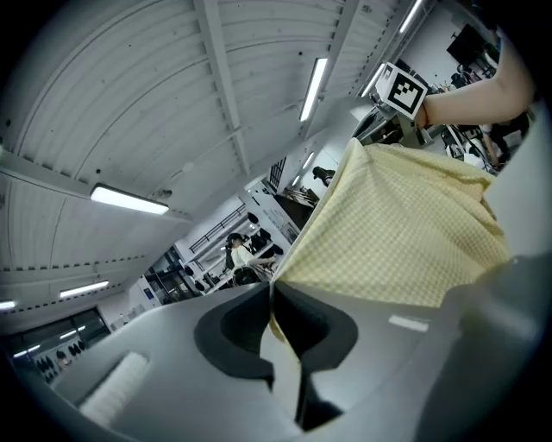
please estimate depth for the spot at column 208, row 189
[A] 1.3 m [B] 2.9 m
B
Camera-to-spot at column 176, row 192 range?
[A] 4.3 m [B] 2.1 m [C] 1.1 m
B
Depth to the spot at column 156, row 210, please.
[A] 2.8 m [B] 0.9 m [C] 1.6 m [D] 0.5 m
C
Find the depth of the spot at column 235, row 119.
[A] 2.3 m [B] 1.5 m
B
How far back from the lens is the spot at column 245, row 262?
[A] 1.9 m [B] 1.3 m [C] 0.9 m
B
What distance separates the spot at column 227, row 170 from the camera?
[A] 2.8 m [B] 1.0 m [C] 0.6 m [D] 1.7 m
A
